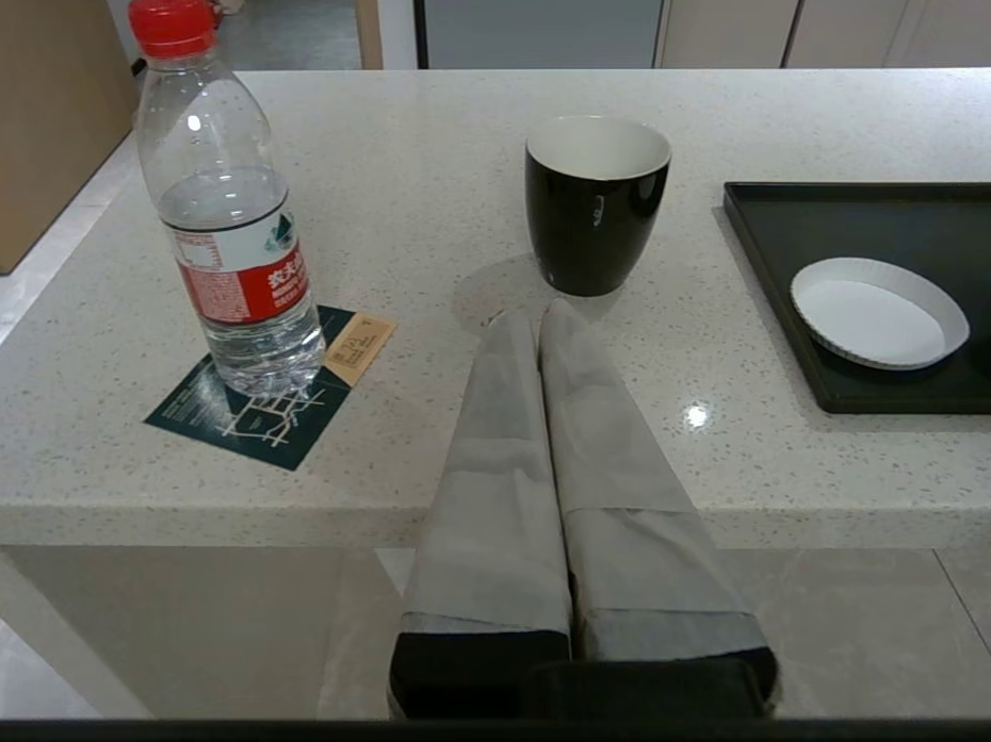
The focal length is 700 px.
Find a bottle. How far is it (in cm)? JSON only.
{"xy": [212, 179], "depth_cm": 30.9}
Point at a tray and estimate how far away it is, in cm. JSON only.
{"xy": [952, 229], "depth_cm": 52.6}
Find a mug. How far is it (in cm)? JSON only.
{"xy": [615, 160], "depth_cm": 46.8}
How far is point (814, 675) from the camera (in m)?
1.10
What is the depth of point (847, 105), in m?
0.70
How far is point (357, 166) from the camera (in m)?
0.61
